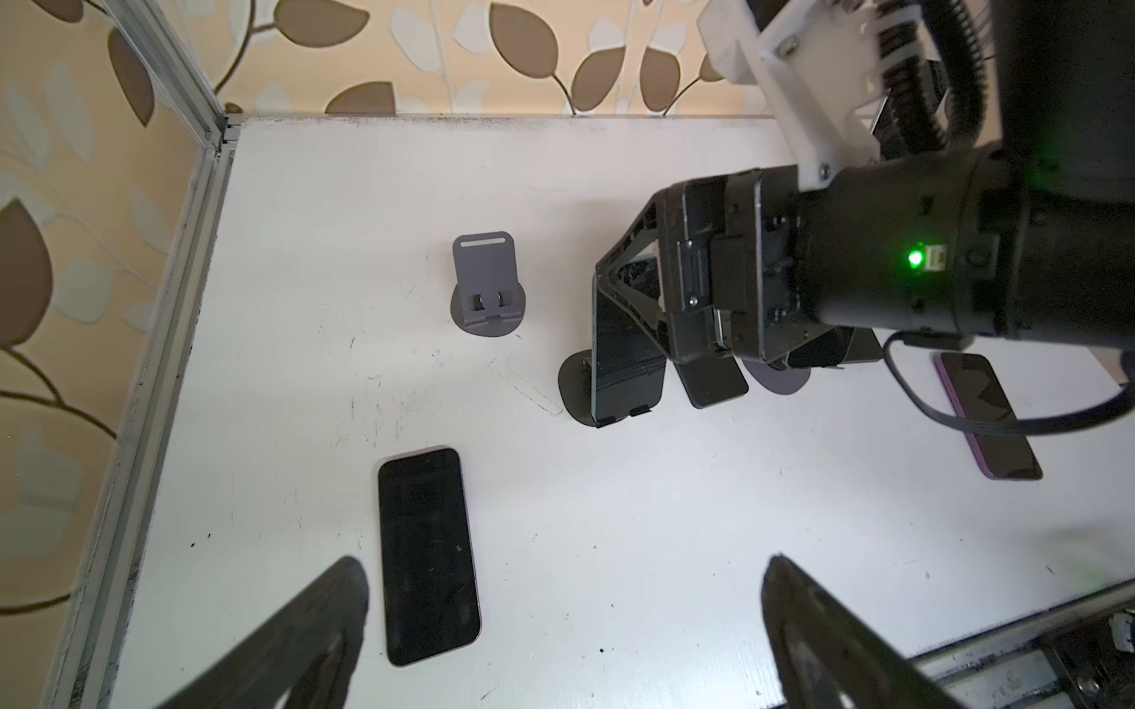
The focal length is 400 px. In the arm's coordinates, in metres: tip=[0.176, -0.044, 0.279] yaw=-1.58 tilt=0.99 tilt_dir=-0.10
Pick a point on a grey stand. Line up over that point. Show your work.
Grey stand: pixel (486, 303)
Spot straight below the gripper: (517, 593)
Error right in the image ≈ -0.045 m
Error up in the image ≈ 0.236 m
Image right, in the arm's axes = (cos(yaw), sin(yaw)) = (cos(-1.58), sin(-1.58)) = (-0.009, -1.000)
Image up, in the arm's axes = (-sin(yaw), cos(yaw)) = (1.000, -0.009)
Move = error right × image right + error up × image up = -0.045 × (-0.009, -1.000) + 0.236 × (1.000, -0.009) = (0.236, 0.043) m
Goal = tip + move = (0.176, -0.044) + (0.236, 0.043) = (0.412, -0.001) m
Length of the move = √(0.236² + 0.043²) = 0.240 m
Already lined up (within 0.02 m)? 0.240 ≥ 0.02, so no
